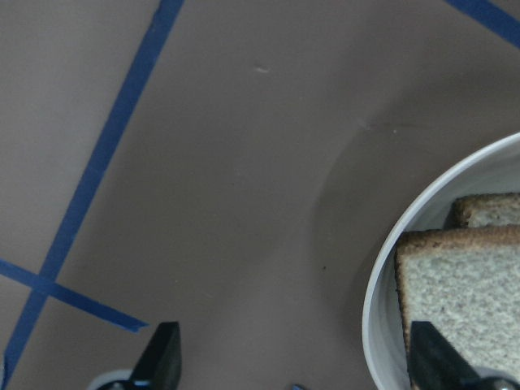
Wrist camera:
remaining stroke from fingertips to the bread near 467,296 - 2.0 cm
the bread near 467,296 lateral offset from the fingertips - 8.5 cm to the right
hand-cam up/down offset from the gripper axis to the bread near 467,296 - 0.8 cm up
